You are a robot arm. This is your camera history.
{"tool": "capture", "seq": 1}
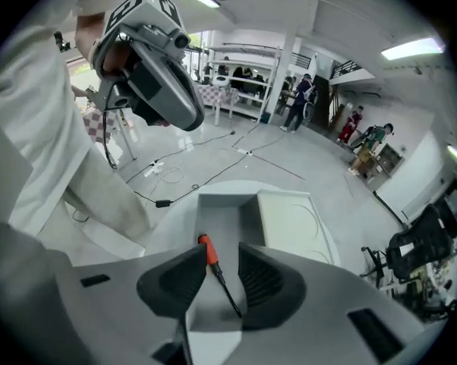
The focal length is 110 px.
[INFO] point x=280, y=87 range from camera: 223.0cm.
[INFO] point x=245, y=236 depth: 23.5cm.
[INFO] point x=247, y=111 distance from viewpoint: 255.4cm.
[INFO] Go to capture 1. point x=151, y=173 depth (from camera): 106.1cm.
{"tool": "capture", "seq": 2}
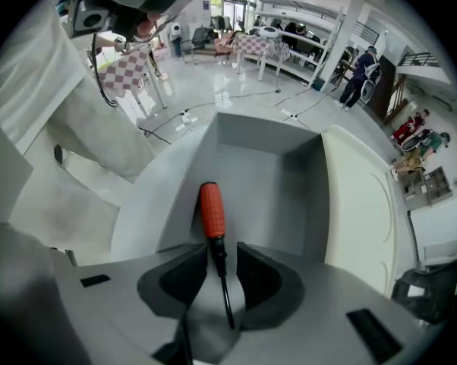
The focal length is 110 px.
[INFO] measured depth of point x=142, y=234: 11.6cm.
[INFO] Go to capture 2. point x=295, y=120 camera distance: 118.8cm.
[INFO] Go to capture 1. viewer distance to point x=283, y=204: 22.7cm.
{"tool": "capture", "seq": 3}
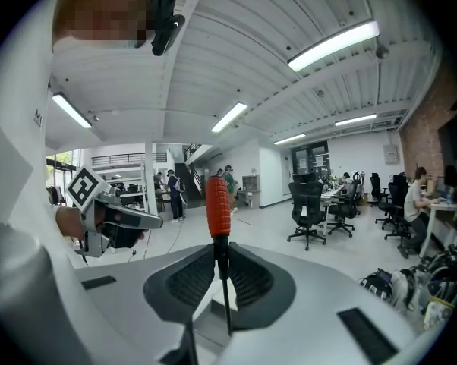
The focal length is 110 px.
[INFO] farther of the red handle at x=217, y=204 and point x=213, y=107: Point x=213, y=107.
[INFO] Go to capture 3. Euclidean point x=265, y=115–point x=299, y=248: 308.7cm.
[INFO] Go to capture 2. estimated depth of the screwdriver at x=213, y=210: 10.7cm.
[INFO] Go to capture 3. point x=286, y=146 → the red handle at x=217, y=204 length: 574.4cm.
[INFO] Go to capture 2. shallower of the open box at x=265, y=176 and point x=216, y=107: The open box at x=265, y=176.
